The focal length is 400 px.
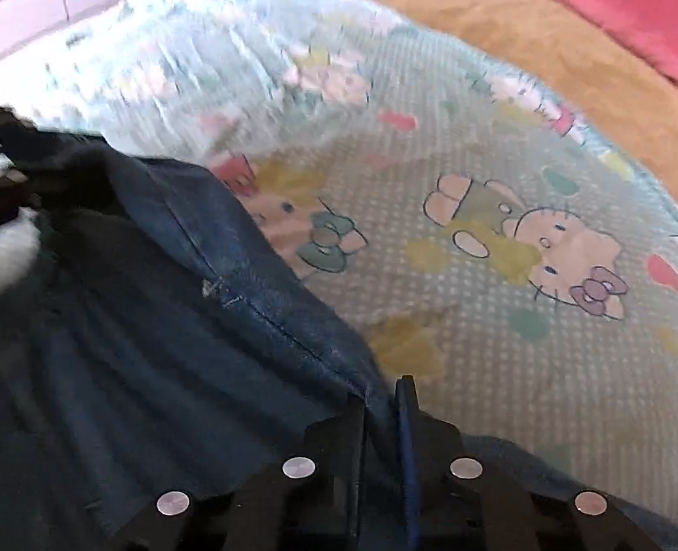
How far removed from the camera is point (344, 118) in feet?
0.91

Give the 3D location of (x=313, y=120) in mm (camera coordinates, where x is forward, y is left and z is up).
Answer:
(274, 20, 110)

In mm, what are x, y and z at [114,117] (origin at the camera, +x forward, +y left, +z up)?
(291, 196, 137)

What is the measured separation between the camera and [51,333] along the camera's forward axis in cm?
13.4

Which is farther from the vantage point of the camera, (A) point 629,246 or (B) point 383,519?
(A) point 629,246

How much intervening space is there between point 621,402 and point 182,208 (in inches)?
8.33

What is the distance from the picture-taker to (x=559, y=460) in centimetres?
13.8

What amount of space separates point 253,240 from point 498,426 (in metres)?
0.12

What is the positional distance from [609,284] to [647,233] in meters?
0.07

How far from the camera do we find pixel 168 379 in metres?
0.12

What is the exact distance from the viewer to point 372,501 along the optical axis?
0.11 meters

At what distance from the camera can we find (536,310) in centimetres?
18.4

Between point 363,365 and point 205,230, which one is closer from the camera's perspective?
point 363,365

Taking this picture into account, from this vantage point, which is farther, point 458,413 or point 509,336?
point 509,336

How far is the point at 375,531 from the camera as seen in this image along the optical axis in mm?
103

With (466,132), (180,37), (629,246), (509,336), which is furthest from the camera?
(180,37)

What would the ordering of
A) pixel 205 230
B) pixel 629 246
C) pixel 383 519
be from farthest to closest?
1. pixel 629 246
2. pixel 205 230
3. pixel 383 519

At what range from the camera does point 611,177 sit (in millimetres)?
254

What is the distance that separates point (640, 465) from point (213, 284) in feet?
0.65

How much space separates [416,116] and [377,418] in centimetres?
24.1

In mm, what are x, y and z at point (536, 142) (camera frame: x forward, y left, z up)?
(273, -149, 105)

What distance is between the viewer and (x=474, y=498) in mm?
61

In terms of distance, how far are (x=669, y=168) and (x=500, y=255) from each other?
24.6cm
